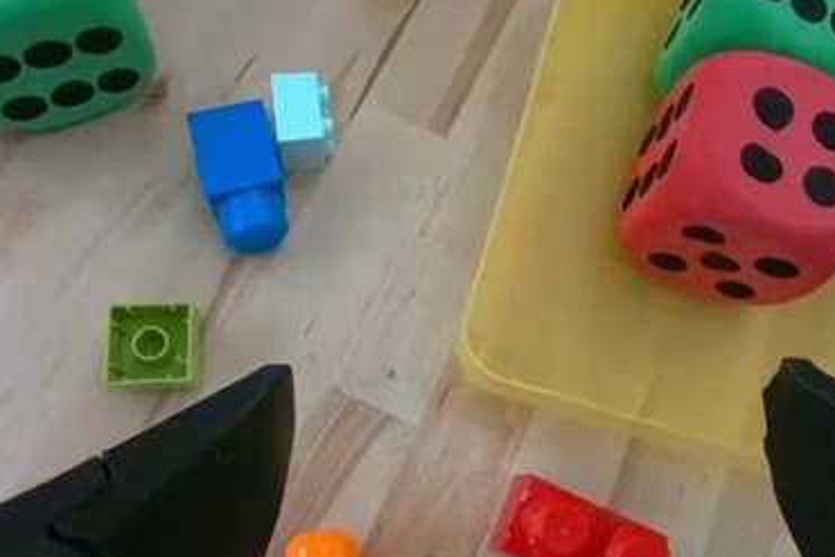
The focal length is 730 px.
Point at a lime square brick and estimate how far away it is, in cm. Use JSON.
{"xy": [152, 346], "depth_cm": 28.5}
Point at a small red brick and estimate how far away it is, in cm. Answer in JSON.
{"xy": [585, 533], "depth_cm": 27.1}
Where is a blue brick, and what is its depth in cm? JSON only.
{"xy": [238, 170], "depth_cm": 29.7}
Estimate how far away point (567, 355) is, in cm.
32.8
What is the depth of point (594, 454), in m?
0.317
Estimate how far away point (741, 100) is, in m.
0.283
